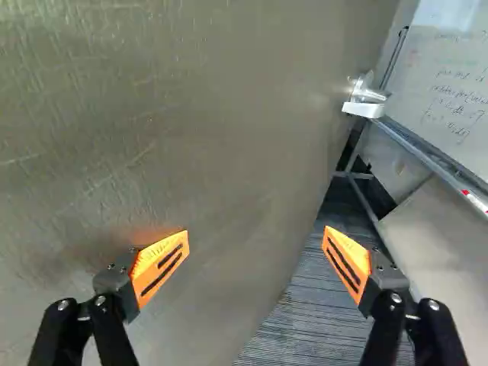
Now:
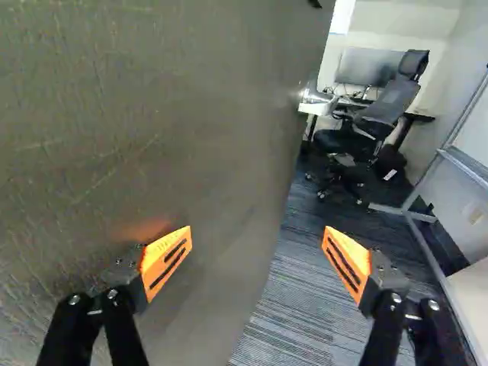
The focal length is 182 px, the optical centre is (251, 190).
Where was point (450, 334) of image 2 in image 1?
on the gripper
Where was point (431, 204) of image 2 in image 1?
[369, 164]
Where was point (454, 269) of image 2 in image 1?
[385, 213]
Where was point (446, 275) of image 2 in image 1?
[379, 219]
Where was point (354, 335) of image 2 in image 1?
[307, 276]
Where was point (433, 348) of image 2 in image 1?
on the gripper
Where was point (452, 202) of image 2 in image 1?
[383, 160]
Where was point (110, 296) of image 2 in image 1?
on the gripper
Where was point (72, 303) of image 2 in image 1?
on the gripper
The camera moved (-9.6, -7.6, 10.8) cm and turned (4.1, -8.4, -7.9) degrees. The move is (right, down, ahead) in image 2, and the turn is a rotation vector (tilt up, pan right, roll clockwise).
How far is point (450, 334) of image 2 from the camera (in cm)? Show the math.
Match in image 1: it moves with the camera, so can't triangulate
Depth ≈ 8.3 cm
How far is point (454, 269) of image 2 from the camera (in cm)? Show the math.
Match in image 1: (385, 213)
Lens distortion: too large to triangulate
Depth ≈ 121.2 cm
